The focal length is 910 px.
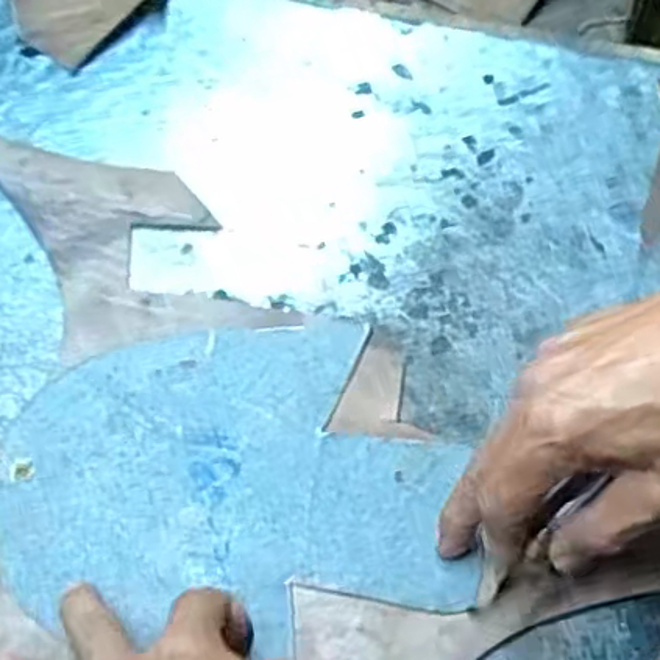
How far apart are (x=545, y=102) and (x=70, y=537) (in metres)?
0.361

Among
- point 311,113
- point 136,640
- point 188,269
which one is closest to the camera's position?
point 136,640

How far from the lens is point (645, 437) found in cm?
31.3

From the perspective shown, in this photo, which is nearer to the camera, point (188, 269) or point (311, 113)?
point (188, 269)

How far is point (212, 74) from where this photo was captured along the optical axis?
57.9 cm

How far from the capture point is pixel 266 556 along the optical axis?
1.312 feet

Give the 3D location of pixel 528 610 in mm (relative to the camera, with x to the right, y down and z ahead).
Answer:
(84, 120, 383)

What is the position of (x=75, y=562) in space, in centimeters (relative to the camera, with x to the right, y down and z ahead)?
(-11.2, 10.3, 40.0)

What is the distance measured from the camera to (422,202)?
513 millimetres

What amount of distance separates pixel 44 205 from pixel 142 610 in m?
0.245

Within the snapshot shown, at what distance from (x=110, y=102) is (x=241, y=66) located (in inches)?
3.33

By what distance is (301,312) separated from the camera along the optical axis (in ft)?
1.558

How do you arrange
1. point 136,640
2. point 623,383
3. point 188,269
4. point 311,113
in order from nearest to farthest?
point 623,383 → point 136,640 → point 188,269 → point 311,113

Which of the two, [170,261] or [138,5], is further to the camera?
[138,5]

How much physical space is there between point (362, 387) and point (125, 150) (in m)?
0.216

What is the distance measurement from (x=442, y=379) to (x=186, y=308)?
0.138m

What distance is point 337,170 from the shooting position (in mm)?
531

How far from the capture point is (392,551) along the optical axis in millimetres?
400

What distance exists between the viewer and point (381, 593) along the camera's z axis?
0.391 metres

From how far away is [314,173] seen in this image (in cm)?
52.8

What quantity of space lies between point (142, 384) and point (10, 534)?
0.093 meters

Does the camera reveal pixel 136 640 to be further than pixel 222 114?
No

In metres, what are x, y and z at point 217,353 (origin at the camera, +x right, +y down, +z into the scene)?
(-0.056, 0.012, 0.460)
